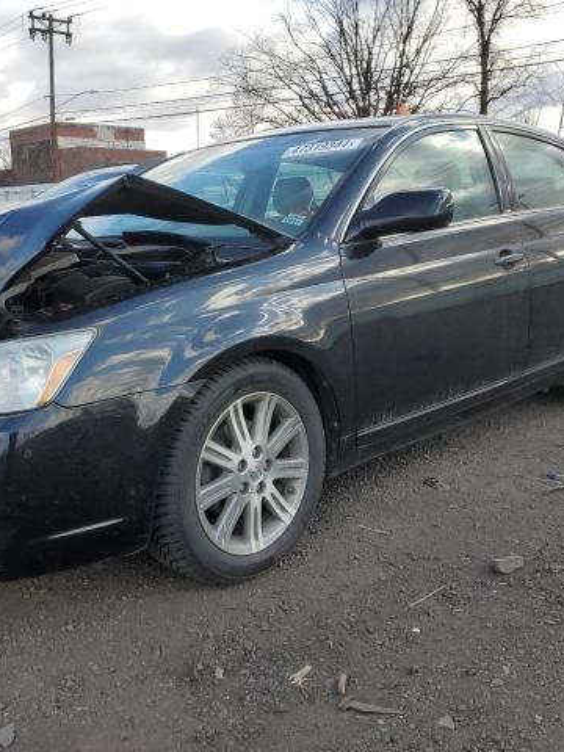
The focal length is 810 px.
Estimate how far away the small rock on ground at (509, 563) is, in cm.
287.7
